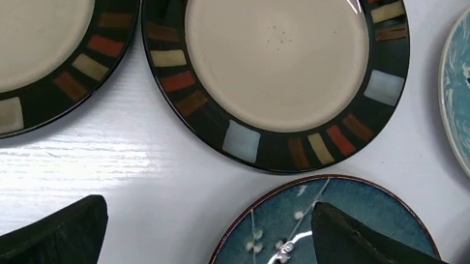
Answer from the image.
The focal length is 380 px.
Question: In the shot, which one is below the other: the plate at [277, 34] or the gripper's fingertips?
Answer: the gripper's fingertips

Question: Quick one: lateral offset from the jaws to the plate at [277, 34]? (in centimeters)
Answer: right 4.9 centimeters

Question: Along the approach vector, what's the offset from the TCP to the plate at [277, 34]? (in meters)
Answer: around 0.198 meters

